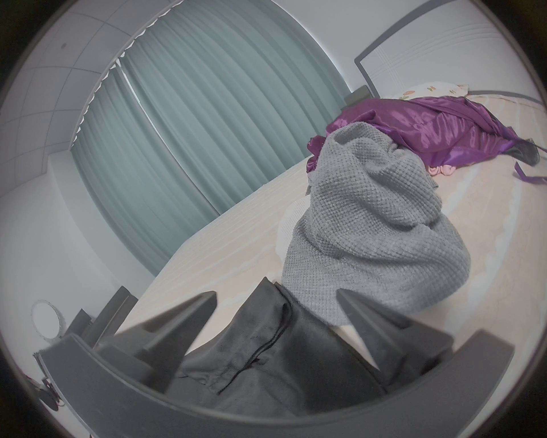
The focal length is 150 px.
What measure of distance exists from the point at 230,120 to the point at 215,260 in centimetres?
121.2

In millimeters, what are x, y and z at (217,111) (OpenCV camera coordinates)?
(-481, -928, 1052)

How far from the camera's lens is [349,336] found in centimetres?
8.7

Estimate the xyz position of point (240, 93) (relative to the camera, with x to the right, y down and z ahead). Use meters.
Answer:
(-0.276, -1.060, 0.997)

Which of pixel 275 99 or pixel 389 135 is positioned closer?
pixel 389 135

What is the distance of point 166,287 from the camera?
458 mm

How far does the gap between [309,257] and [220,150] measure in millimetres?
1346

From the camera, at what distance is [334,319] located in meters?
0.10

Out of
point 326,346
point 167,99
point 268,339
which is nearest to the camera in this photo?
point 326,346

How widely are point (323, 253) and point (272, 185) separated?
706 mm

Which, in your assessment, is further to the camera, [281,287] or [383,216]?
[281,287]

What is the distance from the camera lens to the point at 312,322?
99 millimetres

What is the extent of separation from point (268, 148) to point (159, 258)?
1.99 meters

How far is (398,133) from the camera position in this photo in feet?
0.39

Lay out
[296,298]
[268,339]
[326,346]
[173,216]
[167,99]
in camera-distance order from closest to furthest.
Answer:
[326,346]
[268,339]
[296,298]
[167,99]
[173,216]

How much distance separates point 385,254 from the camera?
0.07 m

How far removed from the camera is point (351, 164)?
0.314ft

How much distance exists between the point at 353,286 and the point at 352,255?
0.079 feet

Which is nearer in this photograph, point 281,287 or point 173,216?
point 281,287

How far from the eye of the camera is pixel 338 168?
0.328 ft

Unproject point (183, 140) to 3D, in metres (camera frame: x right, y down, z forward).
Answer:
(-0.833, -0.727, 1.136)

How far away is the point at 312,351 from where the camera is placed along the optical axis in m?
0.08

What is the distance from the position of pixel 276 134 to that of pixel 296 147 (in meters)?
0.21
